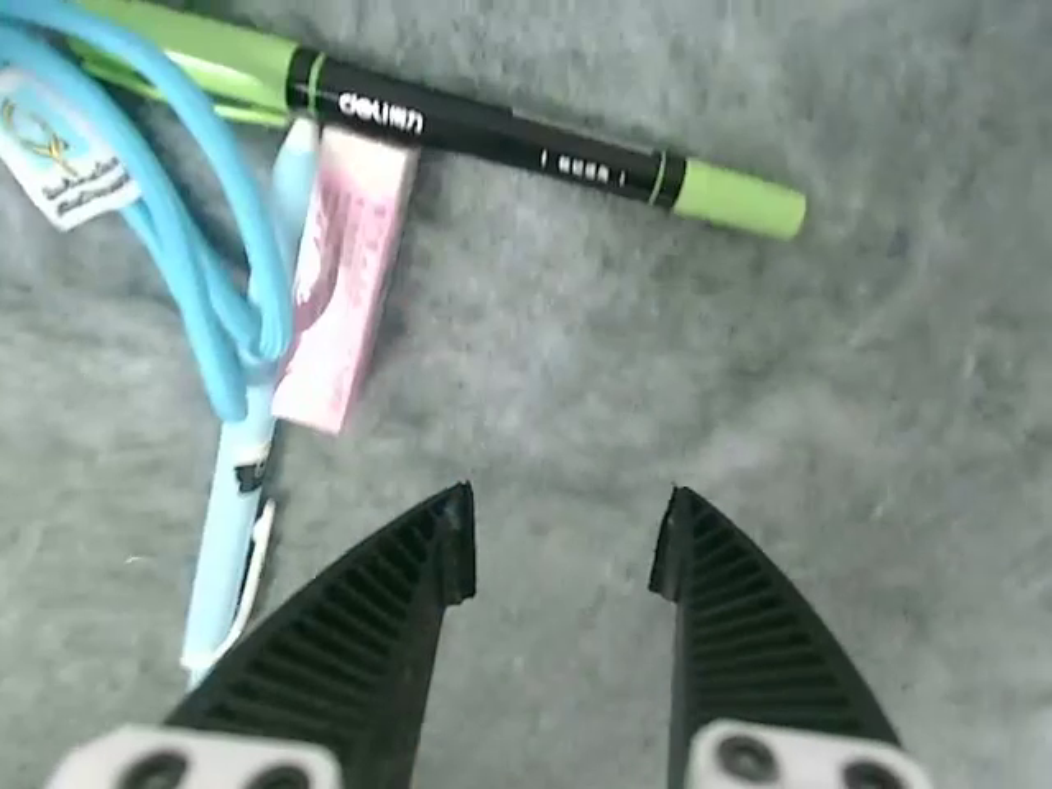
If you read the image row by row starting at the bottom edge, which of the slim pale-blue plastic pen near (x=232, y=526) or the green-and-black marker pen near (x=495, y=133) comes up first?

The slim pale-blue plastic pen.

Suppose the green-and-black marker pen near (x=495, y=133) is pushed on its left side, camera view. Does it slide toward the slim pale-blue plastic pen near (x=232, y=526)?

No.

Rotate this picture by 180°. Which side is the green-and-black marker pen near (x=495, y=133) on relative to the slim pale-blue plastic pen near (x=232, y=526), left or right?

Left.

